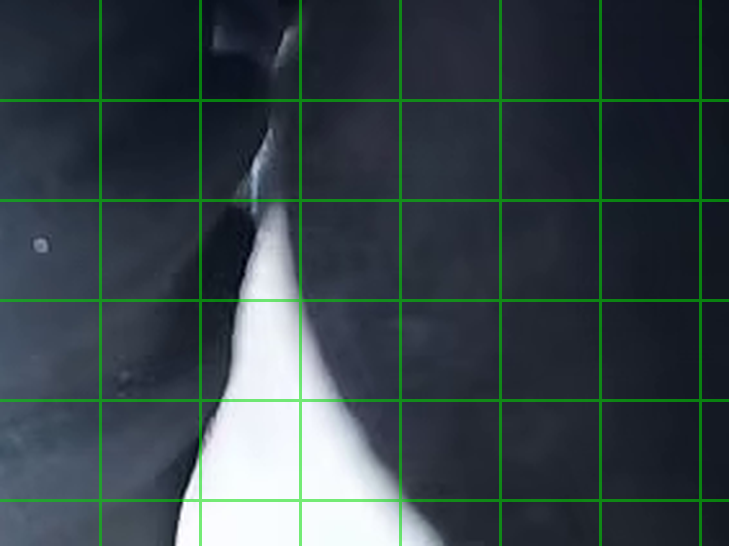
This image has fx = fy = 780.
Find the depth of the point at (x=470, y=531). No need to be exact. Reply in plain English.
106 mm or so.
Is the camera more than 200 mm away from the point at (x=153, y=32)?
No.
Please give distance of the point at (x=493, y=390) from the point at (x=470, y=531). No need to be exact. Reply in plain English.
About 20 mm apart.
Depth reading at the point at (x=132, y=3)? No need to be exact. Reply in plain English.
The point at (x=132, y=3) sits about 94 mm away.
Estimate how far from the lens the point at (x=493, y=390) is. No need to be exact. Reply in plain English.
Maybe 107 mm.
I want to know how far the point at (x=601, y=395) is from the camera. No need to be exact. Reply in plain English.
About 104 mm from the camera.
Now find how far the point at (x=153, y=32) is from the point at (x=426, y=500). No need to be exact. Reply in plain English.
That's roughly 71 mm.
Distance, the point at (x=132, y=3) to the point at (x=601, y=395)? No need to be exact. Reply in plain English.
Roughly 75 mm.
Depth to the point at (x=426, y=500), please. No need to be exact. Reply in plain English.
108 mm.
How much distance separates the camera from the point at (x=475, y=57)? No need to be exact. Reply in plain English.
114 mm.
